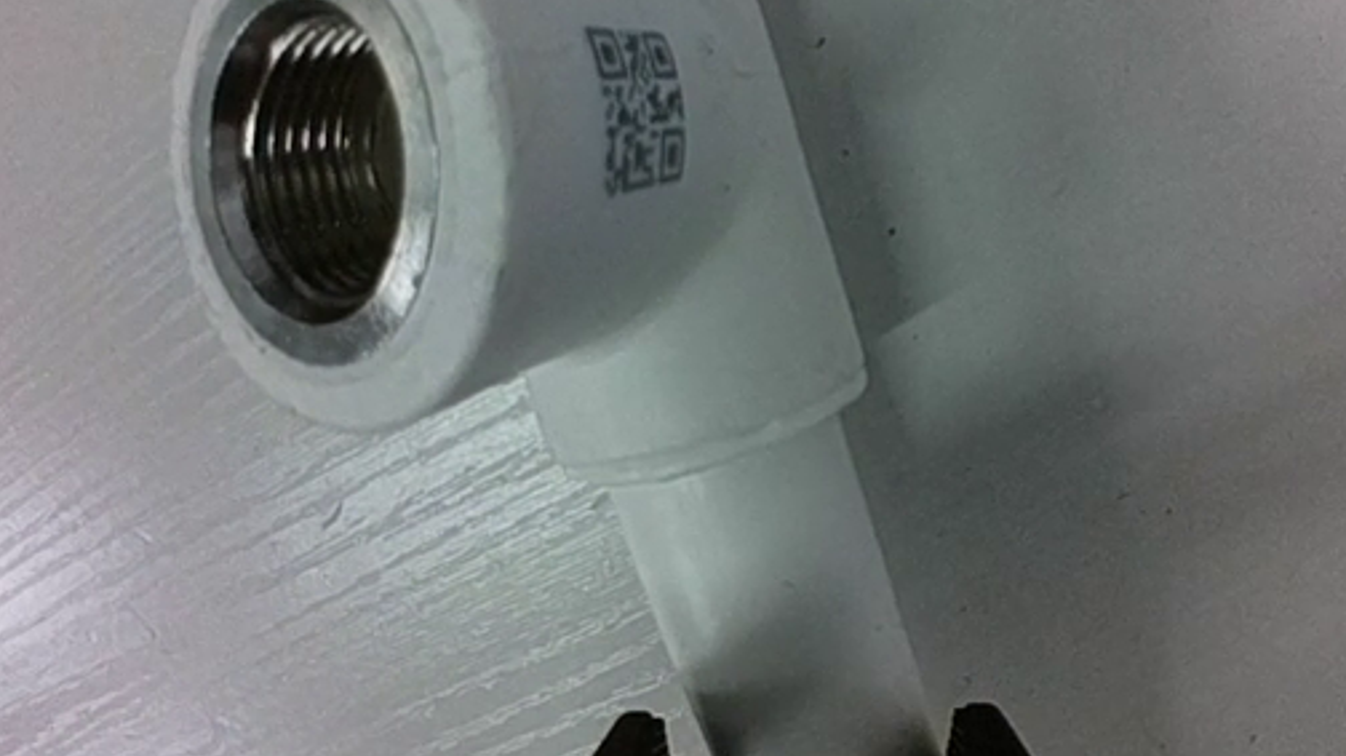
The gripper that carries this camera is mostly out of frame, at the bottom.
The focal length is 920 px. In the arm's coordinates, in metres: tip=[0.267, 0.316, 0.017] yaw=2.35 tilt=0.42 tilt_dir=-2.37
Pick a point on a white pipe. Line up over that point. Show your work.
White pipe: pixel (775, 642)
Going straight down, the gripper lands at: (829, 742)
Error right in the picture ~ -0.005 m
Error up in the picture ~ 0.018 m
Picture right, in the arm's axes = (cos(yaw), sin(yaw)) = (cos(2.35), sin(2.35)) = (-0.703, 0.711)
Picture up, in the arm's axes = (-sin(yaw), cos(yaw)) = (-0.711, -0.703)
Move = error right * picture right + error up * picture up = -0.005 * (-0.703, 0.711) + 0.018 * (-0.711, -0.703) = (-0.009, -0.016) m
Goal = tip + move = (0.267, 0.316) + (-0.009, -0.016) = (0.258, 0.300) m
Length of the move = sqrt((-0.009)**2 + (-0.016)**2) = 0.018 m
Already lined up (within 0.02 m)? 0.018 < 0.02, so yes
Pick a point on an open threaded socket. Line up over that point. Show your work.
Open threaded socket: pixel (308, 161)
Going straight down, the gripper lands at: (829, 742)
Error right in the picture ~ -0.036 m
Error up in the picture ~ 0.061 m
Picture right, in the arm's axes = (cos(yaw), sin(yaw)) = (cos(2.35), sin(2.35)) = (-0.703, 0.711)
Picture up, in the arm's axes = (-sin(yaw), cos(yaw)) = (-0.711, -0.703)
Move = error right * picture right + error up * picture up = -0.036 * (-0.703, 0.711) + 0.061 * (-0.711, -0.703) = (-0.018, -0.068) m
Goal = tip + move = (0.267, 0.316) + (-0.018, -0.068) = (0.249, 0.248) m
Length of the move = sqrt((-0.018)**2 + (-0.068)**2) = 0.070 m
Already lined up (within 0.02 m)? 0.070 >= 0.02, so no
